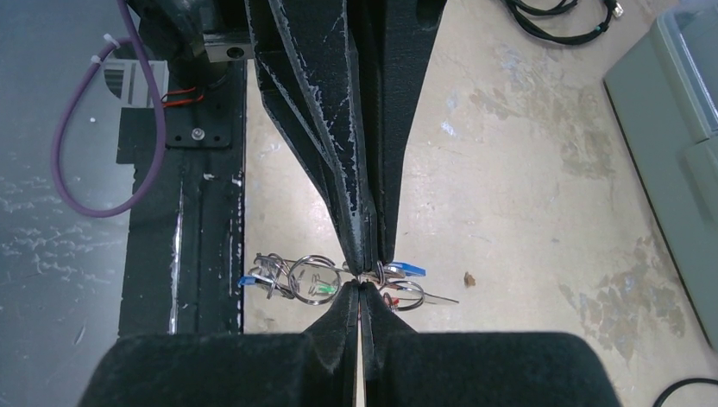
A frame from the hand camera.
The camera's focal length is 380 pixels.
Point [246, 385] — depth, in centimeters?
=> ~3.4 cm.
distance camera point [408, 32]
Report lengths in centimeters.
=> ~9.4 cm.
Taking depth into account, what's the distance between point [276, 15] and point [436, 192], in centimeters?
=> ~38.1 cm.
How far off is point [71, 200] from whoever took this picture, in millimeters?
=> ~369 mm.
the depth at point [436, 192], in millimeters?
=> ~449 mm.
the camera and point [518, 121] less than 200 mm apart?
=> No.
